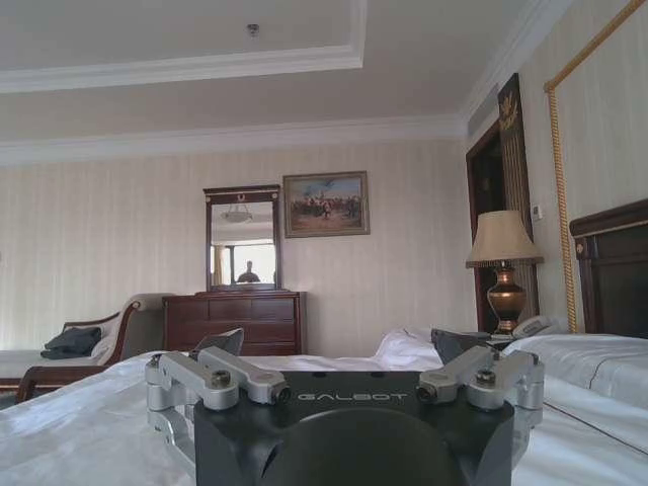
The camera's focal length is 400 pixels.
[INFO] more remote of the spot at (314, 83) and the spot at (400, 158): The spot at (400, 158).
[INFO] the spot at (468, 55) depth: 2.8 m.
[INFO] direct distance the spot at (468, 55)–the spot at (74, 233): 3.9 m.
